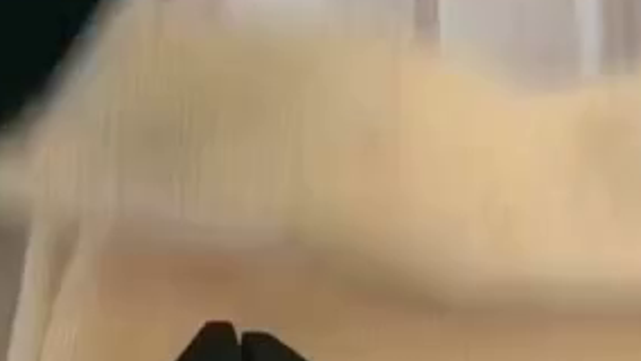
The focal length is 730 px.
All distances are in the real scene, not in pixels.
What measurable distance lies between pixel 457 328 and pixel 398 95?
6.3cm

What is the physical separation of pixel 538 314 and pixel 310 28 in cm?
9.6

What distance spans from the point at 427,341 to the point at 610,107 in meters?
0.089

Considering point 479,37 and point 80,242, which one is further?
point 479,37

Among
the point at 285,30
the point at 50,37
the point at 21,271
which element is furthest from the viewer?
the point at 285,30

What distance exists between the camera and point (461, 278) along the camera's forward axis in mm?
192

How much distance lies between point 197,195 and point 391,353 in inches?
2.40

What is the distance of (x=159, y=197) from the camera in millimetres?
176

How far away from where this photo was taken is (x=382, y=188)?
0.193 metres

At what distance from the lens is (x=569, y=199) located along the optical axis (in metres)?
0.208

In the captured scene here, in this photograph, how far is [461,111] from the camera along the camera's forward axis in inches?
8.28

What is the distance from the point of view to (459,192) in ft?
0.653

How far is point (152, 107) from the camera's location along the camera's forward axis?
0.185 m

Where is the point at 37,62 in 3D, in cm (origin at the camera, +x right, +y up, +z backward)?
(-3.8, 1.6, -9.4)

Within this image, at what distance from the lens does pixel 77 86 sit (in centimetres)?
18.3

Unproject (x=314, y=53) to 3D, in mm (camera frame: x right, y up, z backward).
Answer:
(-3, 34, -204)

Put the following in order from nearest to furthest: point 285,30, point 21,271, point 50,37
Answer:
point 50,37 < point 21,271 < point 285,30

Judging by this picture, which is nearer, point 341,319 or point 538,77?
point 341,319

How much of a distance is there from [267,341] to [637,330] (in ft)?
0.447

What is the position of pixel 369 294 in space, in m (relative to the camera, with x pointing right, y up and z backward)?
(0.011, -0.028, -0.186)

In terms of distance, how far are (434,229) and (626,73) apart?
0.280ft

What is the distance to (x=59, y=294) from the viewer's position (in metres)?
0.163

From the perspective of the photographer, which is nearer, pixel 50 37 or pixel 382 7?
pixel 50 37
